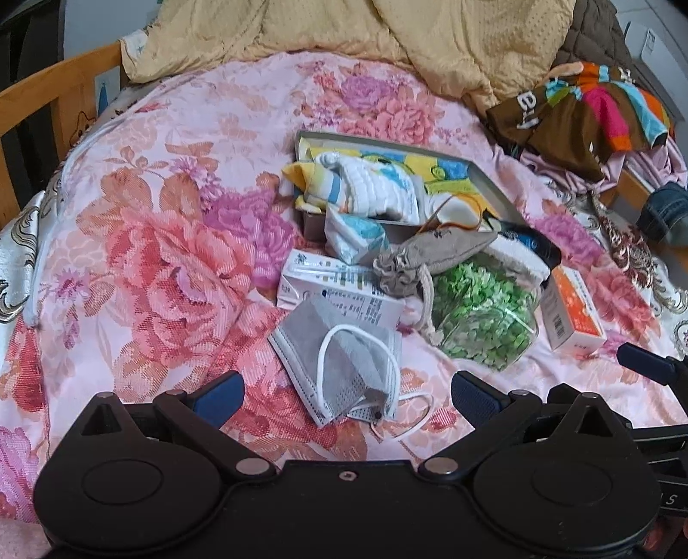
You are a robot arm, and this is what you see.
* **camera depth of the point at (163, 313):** 20.1cm
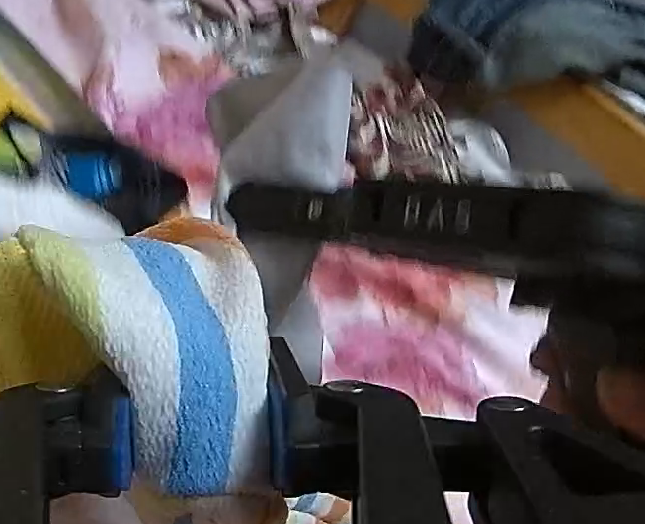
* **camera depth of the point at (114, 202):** 44.2cm
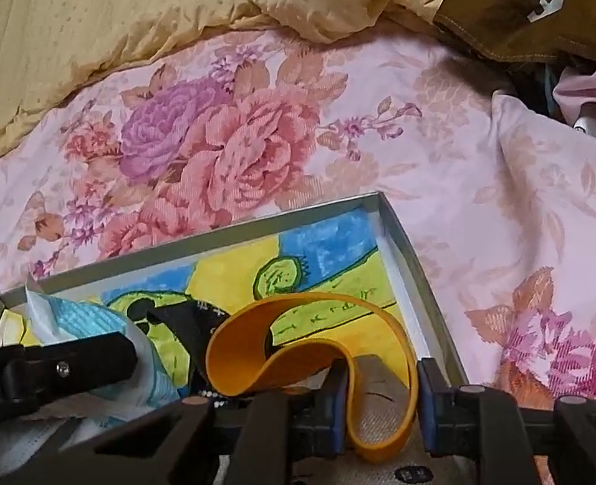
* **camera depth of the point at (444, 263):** 28.3cm
